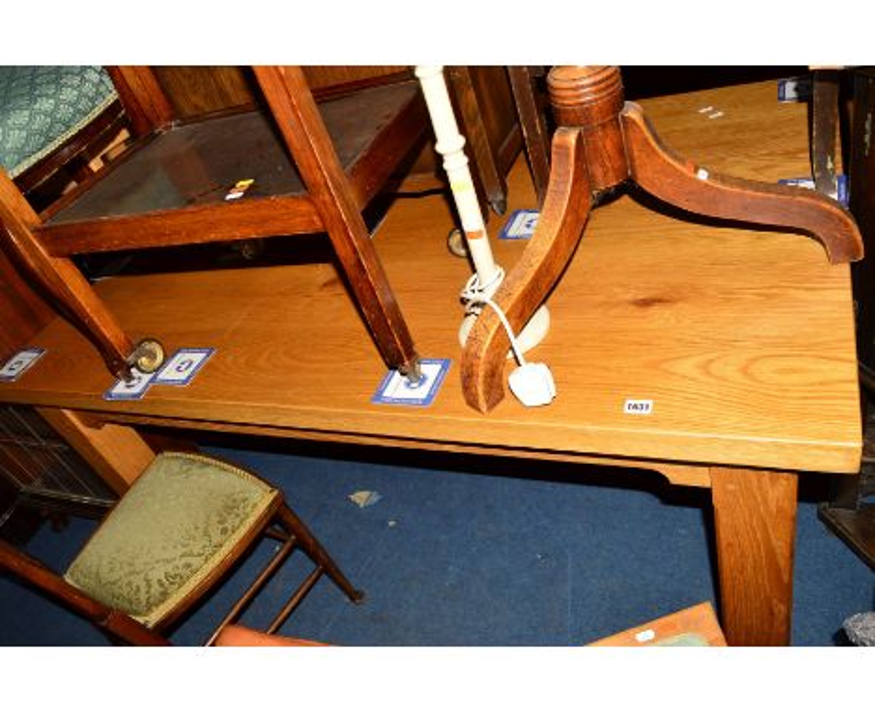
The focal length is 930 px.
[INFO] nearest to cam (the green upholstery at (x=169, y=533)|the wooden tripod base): the wooden tripod base
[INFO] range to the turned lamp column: 1.22 meters
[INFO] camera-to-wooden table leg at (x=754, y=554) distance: 1.26 meters
